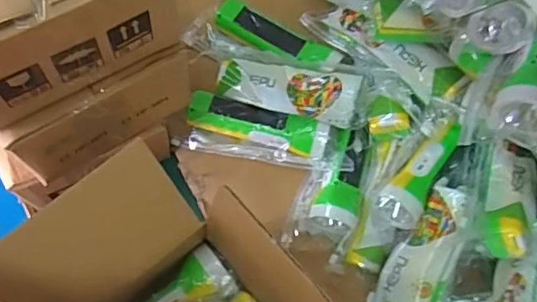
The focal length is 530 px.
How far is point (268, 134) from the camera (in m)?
0.603
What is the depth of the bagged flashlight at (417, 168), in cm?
57.5
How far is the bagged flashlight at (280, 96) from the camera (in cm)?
62.1
